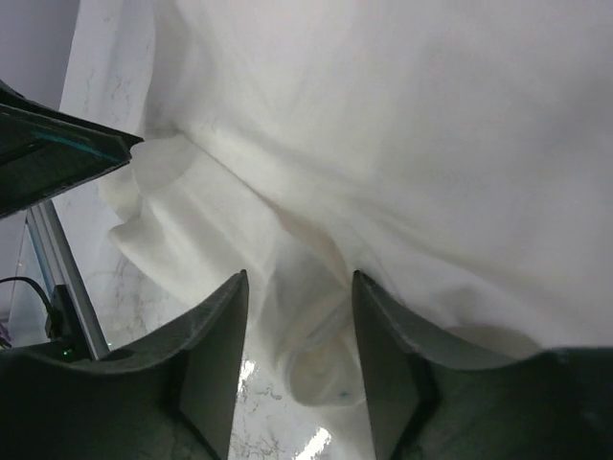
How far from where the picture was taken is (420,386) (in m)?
0.065

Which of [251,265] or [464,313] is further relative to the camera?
[251,265]

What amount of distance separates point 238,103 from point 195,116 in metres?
0.041

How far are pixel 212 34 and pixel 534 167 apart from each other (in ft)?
0.692

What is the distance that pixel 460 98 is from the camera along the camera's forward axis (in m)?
0.133

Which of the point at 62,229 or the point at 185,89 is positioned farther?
the point at 62,229

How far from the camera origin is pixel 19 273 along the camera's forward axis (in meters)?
0.615

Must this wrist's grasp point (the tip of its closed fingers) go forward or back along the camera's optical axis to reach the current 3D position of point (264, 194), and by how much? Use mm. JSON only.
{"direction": "forward", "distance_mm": 45}

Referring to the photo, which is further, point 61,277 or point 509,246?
point 61,277

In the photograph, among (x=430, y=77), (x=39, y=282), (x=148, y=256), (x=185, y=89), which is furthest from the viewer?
(x=39, y=282)

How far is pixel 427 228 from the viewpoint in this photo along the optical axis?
0.141 meters

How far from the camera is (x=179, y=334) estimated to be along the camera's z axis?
0.087 m

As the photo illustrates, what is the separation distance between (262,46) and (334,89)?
62mm

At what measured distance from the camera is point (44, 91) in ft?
1.633

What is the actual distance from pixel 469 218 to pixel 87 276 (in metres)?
0.397

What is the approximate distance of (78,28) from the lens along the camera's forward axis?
42.8cm

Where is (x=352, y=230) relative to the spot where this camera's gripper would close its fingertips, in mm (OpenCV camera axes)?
(23, -21, 12)

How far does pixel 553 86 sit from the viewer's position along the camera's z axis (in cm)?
11.4

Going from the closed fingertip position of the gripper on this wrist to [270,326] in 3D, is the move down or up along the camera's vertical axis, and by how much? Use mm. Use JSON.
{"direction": "down", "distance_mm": 21}

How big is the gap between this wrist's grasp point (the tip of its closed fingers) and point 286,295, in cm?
1.7

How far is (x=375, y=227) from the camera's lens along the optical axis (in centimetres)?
15.5

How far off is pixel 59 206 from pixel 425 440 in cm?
52.6

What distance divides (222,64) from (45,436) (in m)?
0.231

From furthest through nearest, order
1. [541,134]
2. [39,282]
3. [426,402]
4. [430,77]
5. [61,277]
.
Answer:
[39,282] > [61,277] > [430,77] > [541,134] > [426,402]

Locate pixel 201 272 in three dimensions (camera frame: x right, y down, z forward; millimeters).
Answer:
(-56, 23, 203)

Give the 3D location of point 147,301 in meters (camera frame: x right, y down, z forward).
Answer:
(-0.126, 0.057, 0.300)

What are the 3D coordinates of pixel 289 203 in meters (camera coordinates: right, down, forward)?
(-0.007, -0.013, 0.183)
